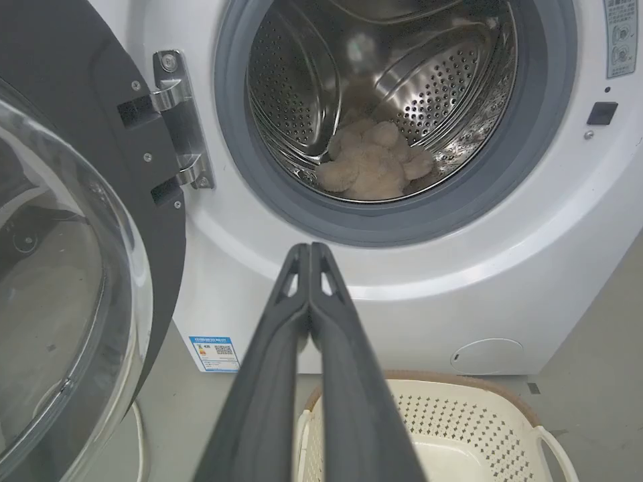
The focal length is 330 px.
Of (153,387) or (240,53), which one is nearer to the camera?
(240,53)

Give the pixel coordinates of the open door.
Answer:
[28,234]

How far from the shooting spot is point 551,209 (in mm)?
372

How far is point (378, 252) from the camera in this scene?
42.5 centimetres

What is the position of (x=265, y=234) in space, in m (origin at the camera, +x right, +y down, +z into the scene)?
(-0.072, -0.008, 0.415)

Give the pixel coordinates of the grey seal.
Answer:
(390, 227)

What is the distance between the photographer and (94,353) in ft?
0.879

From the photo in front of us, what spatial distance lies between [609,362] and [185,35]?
0.851 meters

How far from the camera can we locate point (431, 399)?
1.529 feet

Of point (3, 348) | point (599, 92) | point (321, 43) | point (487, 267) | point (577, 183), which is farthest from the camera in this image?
point (321, 43)

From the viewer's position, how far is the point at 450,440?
50.2 centimetres

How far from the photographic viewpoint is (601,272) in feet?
1.331

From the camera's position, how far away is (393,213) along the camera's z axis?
0.439 m

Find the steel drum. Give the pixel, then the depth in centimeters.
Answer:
(424, 87), 64.0 centimeters

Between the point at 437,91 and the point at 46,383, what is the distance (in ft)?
2.379

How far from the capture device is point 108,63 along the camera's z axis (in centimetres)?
22.6

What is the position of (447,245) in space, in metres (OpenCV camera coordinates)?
(0.157, 0.005, 0.413)

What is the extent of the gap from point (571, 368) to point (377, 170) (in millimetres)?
520

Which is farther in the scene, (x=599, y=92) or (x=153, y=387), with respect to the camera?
(x=153, y=387)

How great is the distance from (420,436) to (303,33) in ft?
2.330
